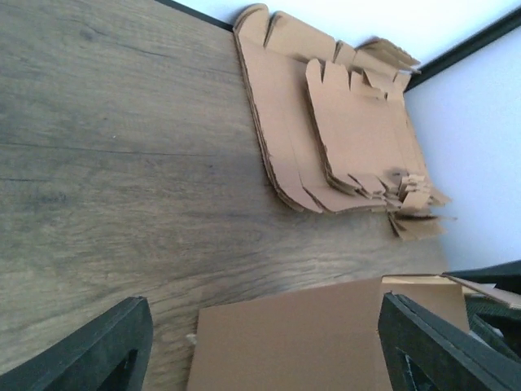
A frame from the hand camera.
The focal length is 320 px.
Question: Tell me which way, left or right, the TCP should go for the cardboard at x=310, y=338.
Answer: right

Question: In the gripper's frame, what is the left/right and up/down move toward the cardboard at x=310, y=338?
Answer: 0.030 m to the right, 0.101 m down

